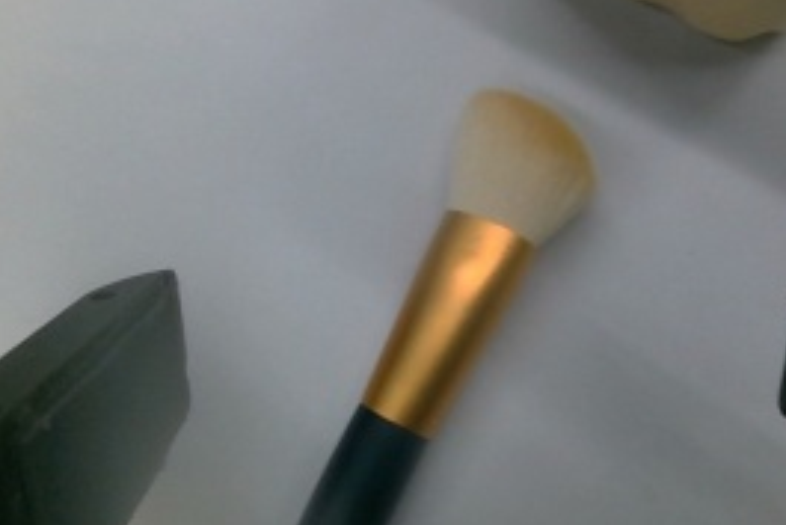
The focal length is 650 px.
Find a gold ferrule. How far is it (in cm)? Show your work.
Location: (476, 259)
Endpoints: (395, 423), (494, 224)
Size in pixels = √((494 - 395)² + (423 - 224)²) = 222 px
Actual size ≈ 4.6 cm
Distance from the camera = focal length × actual size / size in pixels = 650 × 4.6 / 222 = 13.5 cm
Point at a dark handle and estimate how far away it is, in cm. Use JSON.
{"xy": [372, 464], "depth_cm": 13.1}
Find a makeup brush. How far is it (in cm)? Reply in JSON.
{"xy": [520, 188], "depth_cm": 13.7}
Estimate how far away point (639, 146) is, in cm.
15.6
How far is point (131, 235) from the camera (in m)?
0.164
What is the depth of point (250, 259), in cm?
15.9
